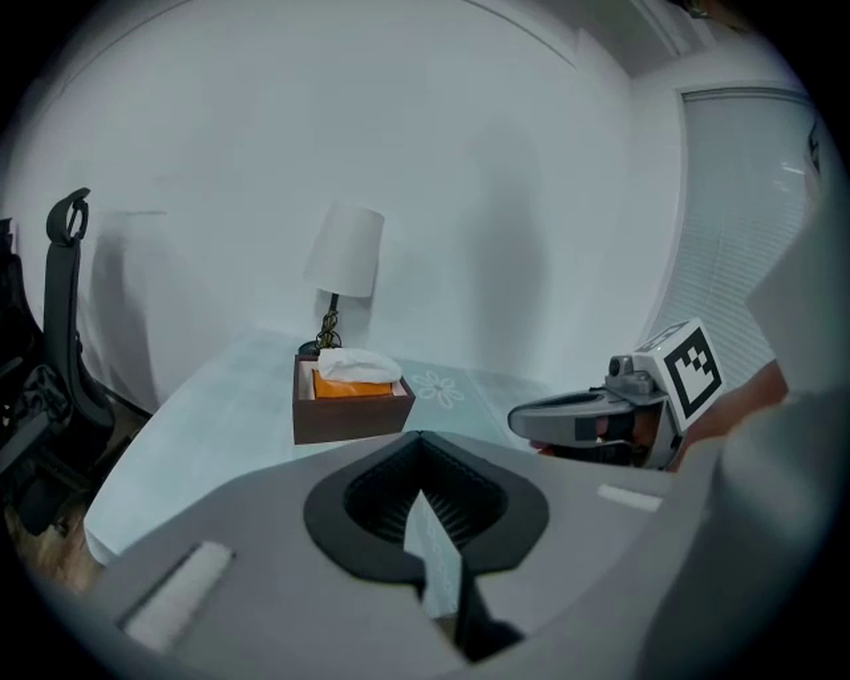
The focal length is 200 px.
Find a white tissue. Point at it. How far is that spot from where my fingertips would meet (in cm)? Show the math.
Where the fingertips would meet: at (438, 431), depth ≈ 11.0 cm
White tissue: at (343, 364), depth ≈ 30.9 cm
Forward = object depth - fingertip depth = 30.9 - 11.0 = 19.9 cm
Right of the fingertips ≈ -14.0 cm
Down from the fingertips ≈ -1.2 cm
Distance = √(forward² + right² + down²) = √(19.9² + (-14.0)² + (-1.2)²) = 24.4 cm
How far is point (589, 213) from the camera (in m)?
0.581
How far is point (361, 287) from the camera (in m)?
0.396
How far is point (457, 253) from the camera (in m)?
0.558
